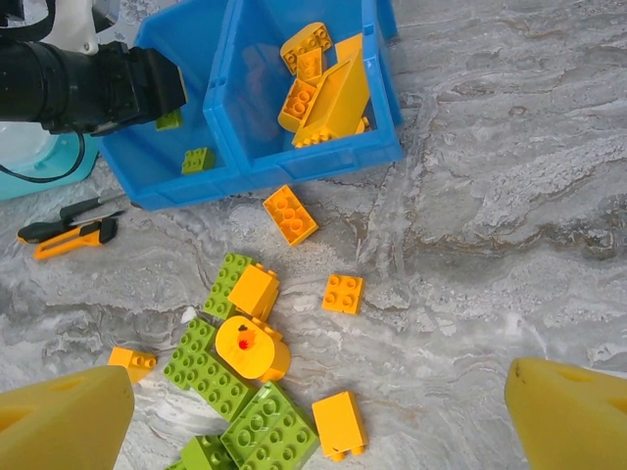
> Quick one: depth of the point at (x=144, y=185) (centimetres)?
Its depth is about 44.3 centimetres.
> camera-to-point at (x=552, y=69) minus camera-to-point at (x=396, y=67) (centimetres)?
About -8.0 centimetres.
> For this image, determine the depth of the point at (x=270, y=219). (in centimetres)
I'd estimate 40.9 centimetres.
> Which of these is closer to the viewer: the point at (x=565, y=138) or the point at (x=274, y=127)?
The nearer one is the point at (x=565, y=138).
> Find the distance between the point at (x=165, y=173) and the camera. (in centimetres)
The depth is 47.4 centimetres.
